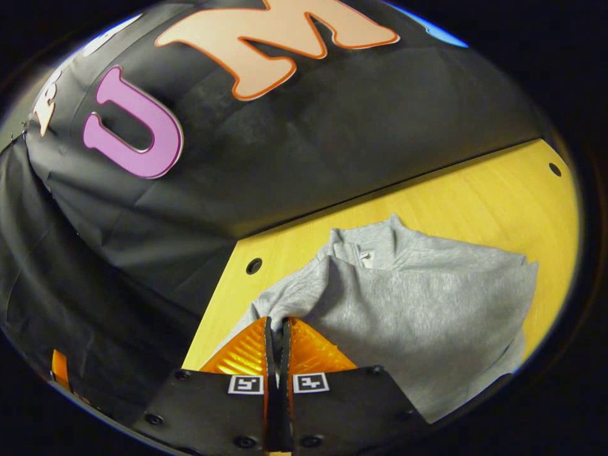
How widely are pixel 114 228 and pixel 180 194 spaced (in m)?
0.310

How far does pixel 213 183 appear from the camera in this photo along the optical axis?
426mm

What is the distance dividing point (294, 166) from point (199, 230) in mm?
360

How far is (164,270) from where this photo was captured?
59.7 cm

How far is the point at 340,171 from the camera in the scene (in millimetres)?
404

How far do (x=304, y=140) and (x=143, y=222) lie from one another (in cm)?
52.8

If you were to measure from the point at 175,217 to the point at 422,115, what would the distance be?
0.666m

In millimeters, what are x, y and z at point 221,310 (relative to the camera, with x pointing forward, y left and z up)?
(460, 212, -246)

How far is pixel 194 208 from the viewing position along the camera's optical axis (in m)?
0.477

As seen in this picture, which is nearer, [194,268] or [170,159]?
[170,159]

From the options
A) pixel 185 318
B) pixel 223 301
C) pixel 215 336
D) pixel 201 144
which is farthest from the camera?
pixel 185 318

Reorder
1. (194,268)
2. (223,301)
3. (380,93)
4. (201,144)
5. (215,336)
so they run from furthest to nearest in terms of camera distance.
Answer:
1. (194,268)
2. (223,301)
3. (215,336)
4. (201,144)
5. (380,93)

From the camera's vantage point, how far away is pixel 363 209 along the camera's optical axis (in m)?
0.453

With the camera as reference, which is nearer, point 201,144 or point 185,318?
point 201,144

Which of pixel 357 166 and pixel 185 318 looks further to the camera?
pixel 185 318

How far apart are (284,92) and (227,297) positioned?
0.555 meters

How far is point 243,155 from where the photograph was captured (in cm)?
38.0

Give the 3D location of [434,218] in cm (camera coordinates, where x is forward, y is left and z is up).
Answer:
(32.5, -24.7, 2.1)

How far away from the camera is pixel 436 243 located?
257 millimetres

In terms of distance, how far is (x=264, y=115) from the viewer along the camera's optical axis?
0.315 m

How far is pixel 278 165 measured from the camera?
40.2cm

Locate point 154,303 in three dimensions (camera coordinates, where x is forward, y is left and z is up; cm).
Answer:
(66.3, 65.4, -38.4)

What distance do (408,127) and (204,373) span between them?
1.483ft
